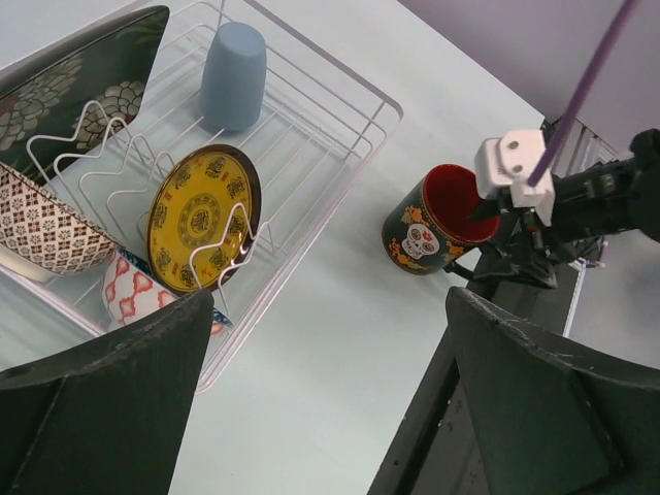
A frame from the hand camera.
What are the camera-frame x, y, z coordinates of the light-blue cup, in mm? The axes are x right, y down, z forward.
[-109, -199, 439]
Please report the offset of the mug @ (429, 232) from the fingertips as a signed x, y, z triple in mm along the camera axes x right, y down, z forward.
[111, -38, 311]
